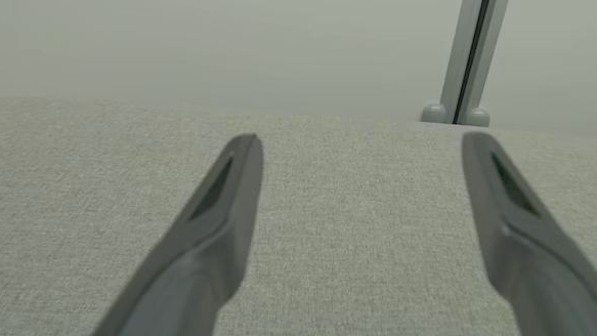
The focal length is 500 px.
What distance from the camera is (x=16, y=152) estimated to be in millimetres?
381

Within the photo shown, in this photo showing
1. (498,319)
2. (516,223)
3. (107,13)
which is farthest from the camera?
(107,13)

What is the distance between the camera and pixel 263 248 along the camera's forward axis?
0.293 metres

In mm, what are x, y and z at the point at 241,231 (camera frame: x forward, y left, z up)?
(89, 9, -10)

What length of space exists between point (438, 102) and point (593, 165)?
0.398 meters

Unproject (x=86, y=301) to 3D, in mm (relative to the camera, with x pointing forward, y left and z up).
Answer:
(263, 99, -62)

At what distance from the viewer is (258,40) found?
74.5cm

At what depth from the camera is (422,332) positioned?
0.246 metres

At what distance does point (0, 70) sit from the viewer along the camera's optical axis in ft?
2.619

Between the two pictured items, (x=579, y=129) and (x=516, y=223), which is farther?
(x=579, y=129)

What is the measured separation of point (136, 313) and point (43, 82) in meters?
0.828

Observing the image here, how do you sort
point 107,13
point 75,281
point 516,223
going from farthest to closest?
point 107,13, point 75,281, point 516,223

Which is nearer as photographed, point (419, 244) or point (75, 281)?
point (75, 281)

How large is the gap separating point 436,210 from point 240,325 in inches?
5.78

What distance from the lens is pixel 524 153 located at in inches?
16.31

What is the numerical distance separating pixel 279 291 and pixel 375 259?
0.057m

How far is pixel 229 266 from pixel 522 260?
0.047 meters

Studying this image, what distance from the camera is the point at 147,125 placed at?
42.9 cm

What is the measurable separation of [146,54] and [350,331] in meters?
0.627

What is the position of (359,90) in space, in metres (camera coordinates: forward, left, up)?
(0.779, -0.096, 0.121)

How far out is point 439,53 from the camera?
73.7 cm

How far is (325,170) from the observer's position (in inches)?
14.51

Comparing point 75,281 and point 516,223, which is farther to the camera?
point 75,281
